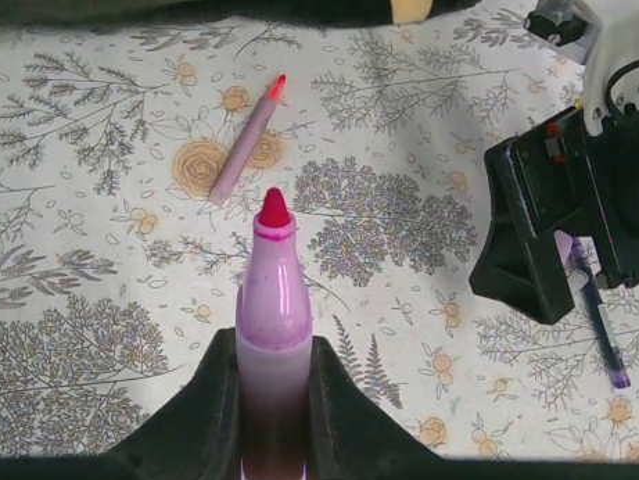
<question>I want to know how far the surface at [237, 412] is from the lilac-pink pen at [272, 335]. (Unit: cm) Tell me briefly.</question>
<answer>That's roughly 1.5 cm.</answer>
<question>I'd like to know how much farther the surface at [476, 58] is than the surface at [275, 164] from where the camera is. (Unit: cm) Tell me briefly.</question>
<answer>The surface at [476, 58] is 7.0 cm farther back.</answer>
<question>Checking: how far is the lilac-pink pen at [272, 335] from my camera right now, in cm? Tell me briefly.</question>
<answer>The lilac-pink pen at [272, 335] sits about 10.5 cm away.</answer>
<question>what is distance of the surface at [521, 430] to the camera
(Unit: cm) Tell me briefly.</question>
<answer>38.6 cm from the camera.</answer>
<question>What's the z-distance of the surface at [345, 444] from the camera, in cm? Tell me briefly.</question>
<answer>8.1 cm, roughly.</answer>
